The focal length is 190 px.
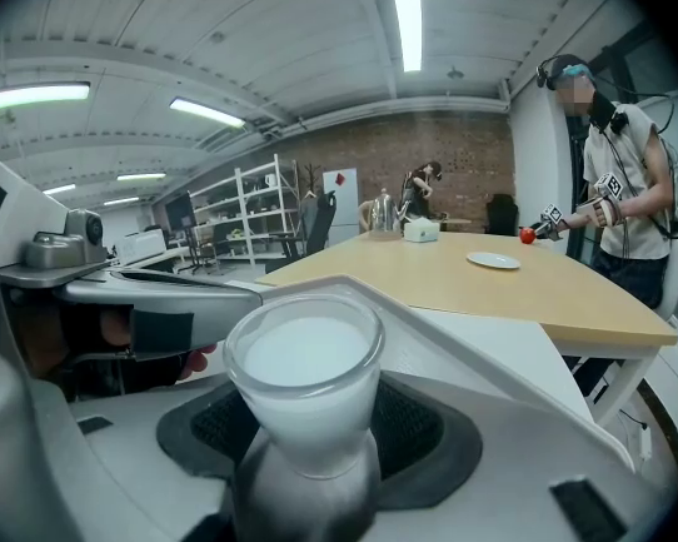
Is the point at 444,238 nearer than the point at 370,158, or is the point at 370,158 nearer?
the point at 444,238

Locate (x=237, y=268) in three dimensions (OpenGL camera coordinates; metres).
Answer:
(-2.091, 0.066, -3.555)

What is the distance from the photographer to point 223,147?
3098mm

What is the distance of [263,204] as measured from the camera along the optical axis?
3.70m

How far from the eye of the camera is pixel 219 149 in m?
3.17

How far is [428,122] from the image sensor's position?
8.173ft

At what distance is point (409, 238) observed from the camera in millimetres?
824

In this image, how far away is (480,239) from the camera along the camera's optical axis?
817mm

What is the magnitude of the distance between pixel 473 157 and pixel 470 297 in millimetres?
3395

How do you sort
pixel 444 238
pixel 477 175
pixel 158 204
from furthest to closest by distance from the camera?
1. pixel 158 204
2. pixel 477 175
3. pixel 444 238

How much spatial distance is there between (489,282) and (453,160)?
3201 mm

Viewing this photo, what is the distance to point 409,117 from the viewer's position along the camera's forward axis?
2.55m

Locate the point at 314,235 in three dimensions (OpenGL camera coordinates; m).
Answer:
(-0.233, 0.342, -1.811)

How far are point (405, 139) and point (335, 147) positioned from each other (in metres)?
1.20

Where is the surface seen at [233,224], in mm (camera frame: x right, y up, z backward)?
(-2383, 1085, -3860)

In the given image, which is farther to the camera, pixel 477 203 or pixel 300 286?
pixel 477 203

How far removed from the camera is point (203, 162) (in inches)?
156.17

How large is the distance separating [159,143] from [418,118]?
4.58 meters

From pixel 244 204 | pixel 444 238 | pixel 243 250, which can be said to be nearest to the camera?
pixel 444 238

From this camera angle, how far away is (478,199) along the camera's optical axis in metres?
2.61

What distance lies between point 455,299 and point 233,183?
4481mm

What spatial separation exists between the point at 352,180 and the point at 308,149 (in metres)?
1.34

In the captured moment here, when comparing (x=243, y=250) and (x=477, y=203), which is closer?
(x=477, y=203)
